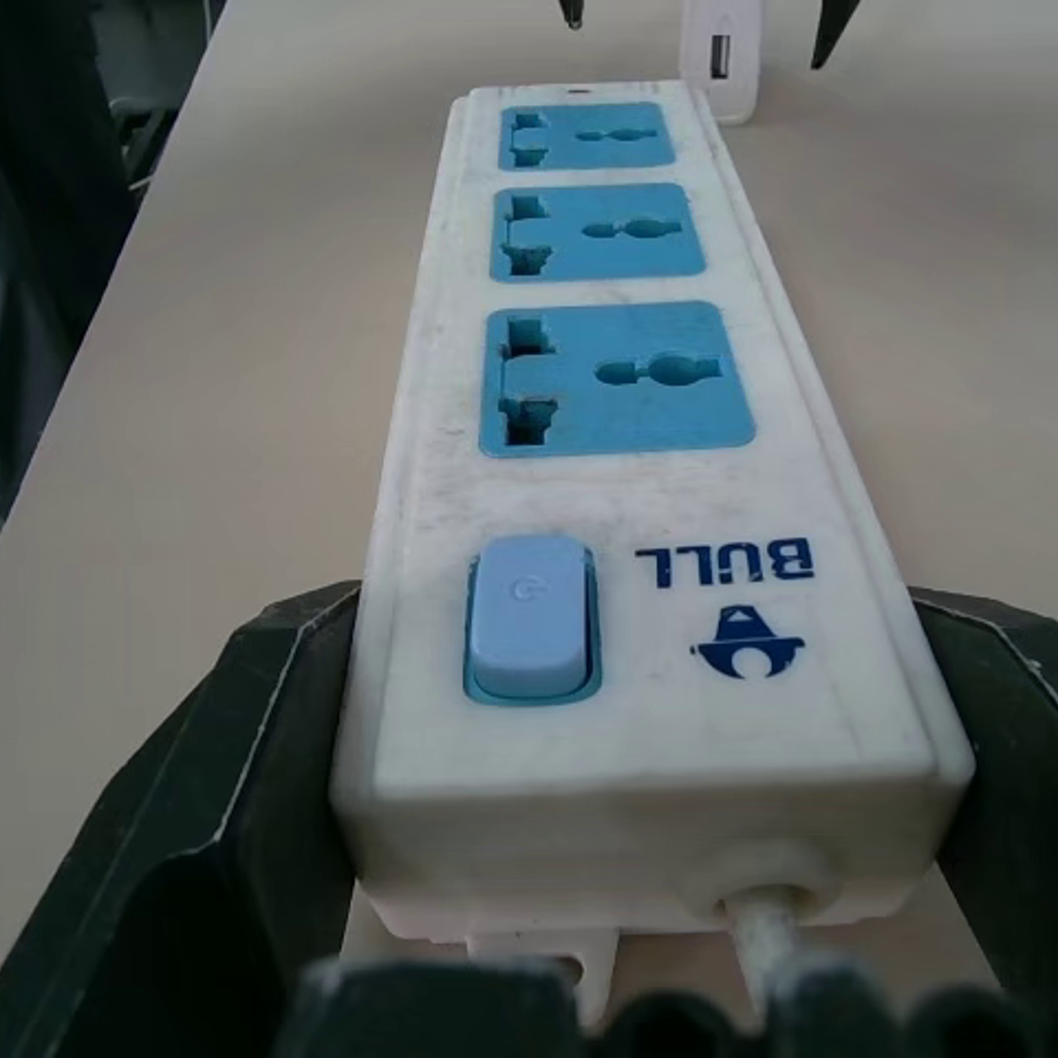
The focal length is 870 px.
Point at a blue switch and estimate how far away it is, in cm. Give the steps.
Position in the image: (527, 616)
Edges: (468, 619), (596, 619)
Size in the image = 596 - 468 = 128 px
Real size ~ 1.2 cm
Depth = focal length * real size / size in the image = 870 * 1.2 / 128 = 8.2 cm
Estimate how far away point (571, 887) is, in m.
0.079
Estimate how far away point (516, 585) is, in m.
0.080
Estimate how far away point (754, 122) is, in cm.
24.4
